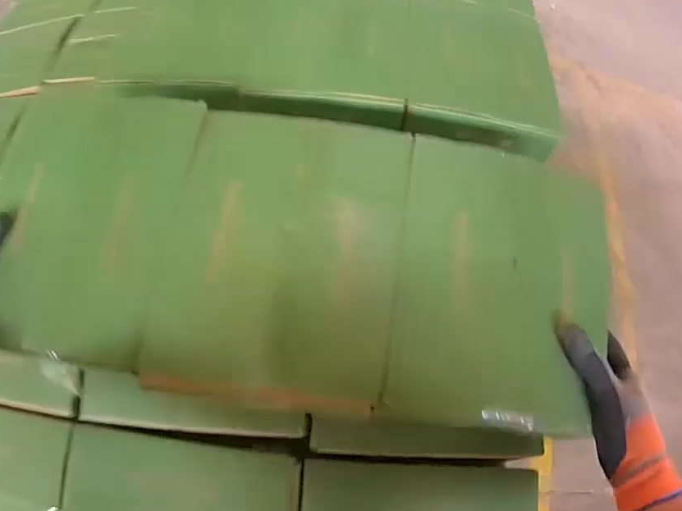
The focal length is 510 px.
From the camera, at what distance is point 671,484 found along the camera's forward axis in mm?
307

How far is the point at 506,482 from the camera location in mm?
453

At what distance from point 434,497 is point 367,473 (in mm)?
70

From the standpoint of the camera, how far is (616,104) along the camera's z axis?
196.5 centimetres

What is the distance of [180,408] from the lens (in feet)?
1.521

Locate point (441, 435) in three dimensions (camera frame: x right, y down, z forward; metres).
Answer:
(0.095, 0.170, 0.452)

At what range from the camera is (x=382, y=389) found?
1.213 ft

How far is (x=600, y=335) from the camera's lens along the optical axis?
15.44 inches

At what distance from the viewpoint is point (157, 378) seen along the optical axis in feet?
1.180

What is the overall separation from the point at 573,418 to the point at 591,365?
4.6 cm

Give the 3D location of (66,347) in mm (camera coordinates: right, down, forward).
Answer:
(-220, 64, 356)

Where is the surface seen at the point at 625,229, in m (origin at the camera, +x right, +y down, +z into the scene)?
(0.997, -0.125, 1.596)

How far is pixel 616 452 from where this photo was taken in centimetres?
34.2

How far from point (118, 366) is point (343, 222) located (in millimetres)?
213

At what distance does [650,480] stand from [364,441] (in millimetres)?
270

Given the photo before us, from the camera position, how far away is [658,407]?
1354 mm
